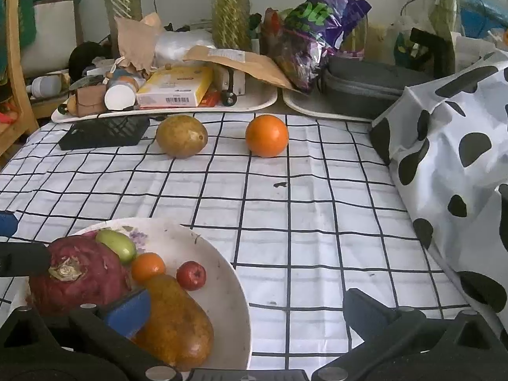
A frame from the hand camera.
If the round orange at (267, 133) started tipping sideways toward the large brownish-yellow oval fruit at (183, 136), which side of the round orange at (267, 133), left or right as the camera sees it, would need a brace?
Left.
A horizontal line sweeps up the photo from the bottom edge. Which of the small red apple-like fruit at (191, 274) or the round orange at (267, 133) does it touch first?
The small red apple-like fruit.
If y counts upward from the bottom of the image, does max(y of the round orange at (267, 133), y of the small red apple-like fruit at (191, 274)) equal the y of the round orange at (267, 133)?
Yes.
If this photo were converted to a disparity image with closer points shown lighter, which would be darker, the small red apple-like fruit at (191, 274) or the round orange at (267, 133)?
The round orange.
